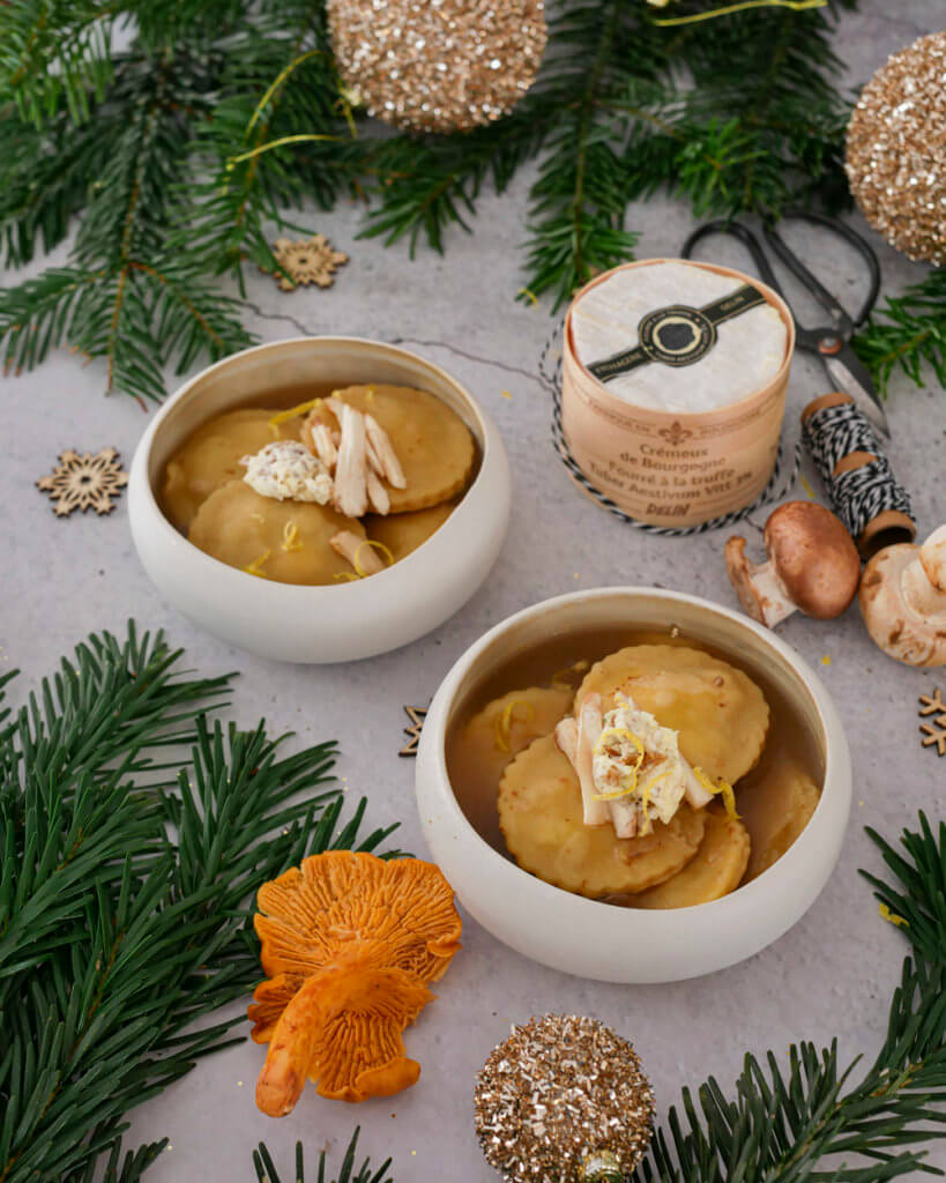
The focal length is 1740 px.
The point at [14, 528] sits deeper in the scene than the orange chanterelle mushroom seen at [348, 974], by 15.0 cm.
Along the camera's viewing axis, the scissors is 66.5 cm out.
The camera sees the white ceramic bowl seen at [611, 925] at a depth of 48.8 cm.
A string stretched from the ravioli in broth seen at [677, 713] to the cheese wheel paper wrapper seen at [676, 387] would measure 12.7 cm.
